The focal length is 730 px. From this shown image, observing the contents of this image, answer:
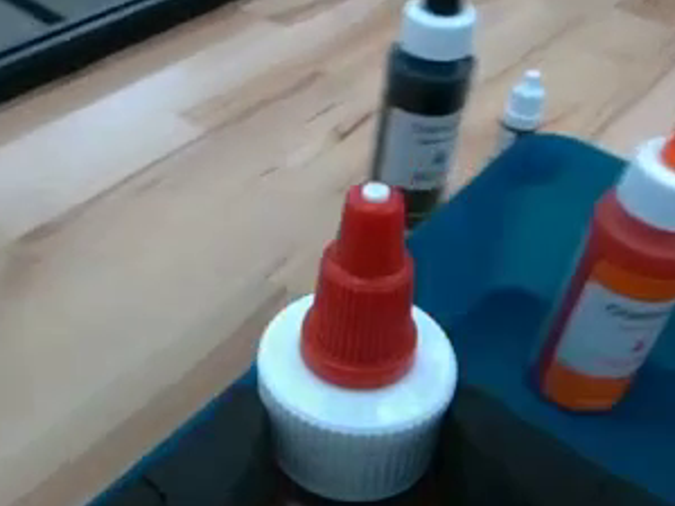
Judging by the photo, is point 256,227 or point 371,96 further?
point 371,96

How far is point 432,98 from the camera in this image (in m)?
0.29

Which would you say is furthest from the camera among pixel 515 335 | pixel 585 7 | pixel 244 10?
pixel 585 7

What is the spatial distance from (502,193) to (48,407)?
181mm

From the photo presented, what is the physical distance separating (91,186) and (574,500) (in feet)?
1.00

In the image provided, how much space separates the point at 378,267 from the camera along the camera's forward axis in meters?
0.09

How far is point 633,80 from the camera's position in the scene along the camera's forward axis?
453mm

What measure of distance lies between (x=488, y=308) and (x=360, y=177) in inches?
3.83

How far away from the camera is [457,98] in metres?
0.29

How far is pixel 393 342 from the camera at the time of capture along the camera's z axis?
91 millimetres

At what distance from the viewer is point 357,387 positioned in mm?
92

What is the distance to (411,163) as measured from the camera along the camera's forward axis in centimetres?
30.9

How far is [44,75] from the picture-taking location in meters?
0.39

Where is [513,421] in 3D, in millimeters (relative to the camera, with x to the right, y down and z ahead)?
(21, 21, 90)

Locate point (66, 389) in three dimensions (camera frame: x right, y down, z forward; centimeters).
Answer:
(-9.6, 4.9, 25.2)

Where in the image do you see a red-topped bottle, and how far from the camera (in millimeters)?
(360,319), 88 millimeters

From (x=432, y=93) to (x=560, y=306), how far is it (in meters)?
0.10

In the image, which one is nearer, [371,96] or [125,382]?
[125,382]
